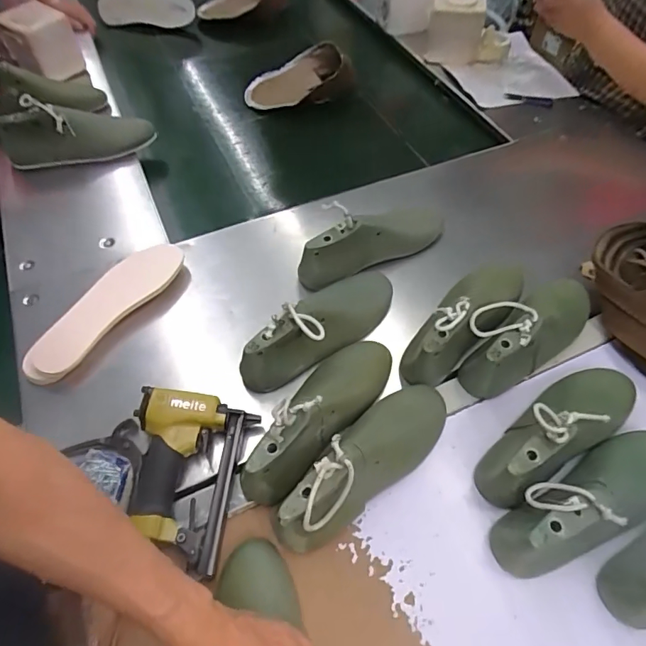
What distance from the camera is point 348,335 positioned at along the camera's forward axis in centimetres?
62.7

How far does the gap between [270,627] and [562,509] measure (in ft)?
0.98

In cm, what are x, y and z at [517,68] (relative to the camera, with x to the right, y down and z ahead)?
(46.7, -61.3, 113.2)

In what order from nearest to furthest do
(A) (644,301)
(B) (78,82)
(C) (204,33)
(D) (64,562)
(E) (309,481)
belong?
(D) (64,562) < (E) (309,481) < (A) (644,301) < (B) (78,82) < (C) (204,33)

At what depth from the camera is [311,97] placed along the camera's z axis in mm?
998

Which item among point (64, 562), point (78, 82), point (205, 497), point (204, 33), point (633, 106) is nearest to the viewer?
point (64, 562)

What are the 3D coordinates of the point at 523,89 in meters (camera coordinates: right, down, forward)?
(0.459, -0.534, 1.076)

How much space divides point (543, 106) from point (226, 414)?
0.93 m

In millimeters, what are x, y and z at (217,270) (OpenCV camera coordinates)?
(-164, -81, 716)

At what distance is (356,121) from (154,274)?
0.55m

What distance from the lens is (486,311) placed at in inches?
23.53

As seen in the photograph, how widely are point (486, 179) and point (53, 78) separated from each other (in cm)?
87.3

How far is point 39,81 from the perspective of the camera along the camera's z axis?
87.1 centimetres

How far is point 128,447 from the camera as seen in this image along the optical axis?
21.02 inches

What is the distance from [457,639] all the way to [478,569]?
0.231 ft

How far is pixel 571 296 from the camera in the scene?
66.5 cm

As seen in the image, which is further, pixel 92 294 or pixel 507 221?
pixel 507 221

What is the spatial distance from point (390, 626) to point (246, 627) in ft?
0.54

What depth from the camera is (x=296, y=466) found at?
50.8 centimetres

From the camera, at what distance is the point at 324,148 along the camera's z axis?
3.393 ft

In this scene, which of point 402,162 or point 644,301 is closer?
point 644,301

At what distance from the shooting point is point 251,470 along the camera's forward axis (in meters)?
0.47

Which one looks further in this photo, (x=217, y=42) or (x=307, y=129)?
(x=217, y=42)
